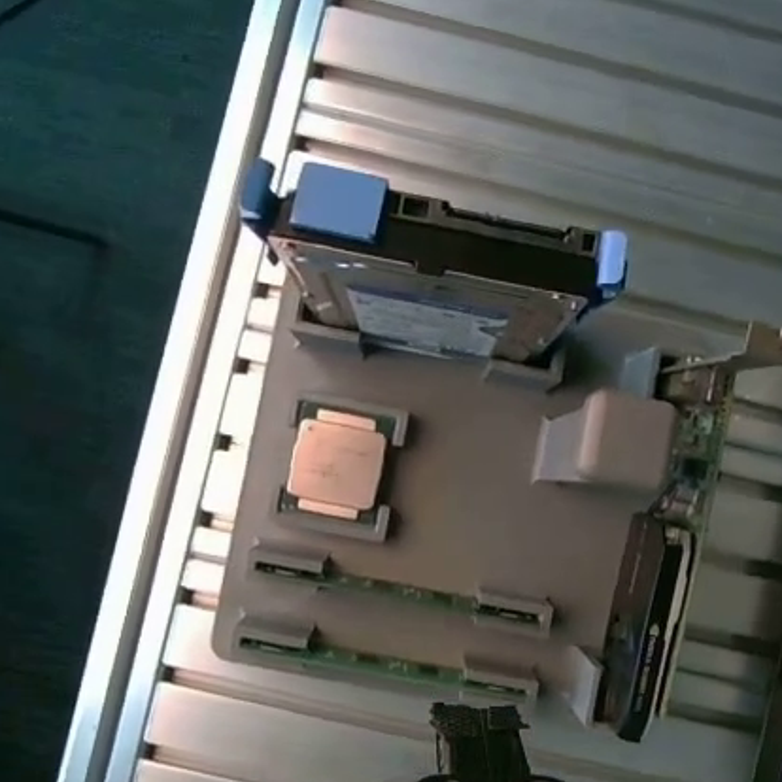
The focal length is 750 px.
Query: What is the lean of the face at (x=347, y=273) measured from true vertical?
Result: 2°
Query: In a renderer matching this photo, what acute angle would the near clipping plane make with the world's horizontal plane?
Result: 7°
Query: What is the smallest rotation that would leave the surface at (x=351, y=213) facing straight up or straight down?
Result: 3°
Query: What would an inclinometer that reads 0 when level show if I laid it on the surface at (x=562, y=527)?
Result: 1°
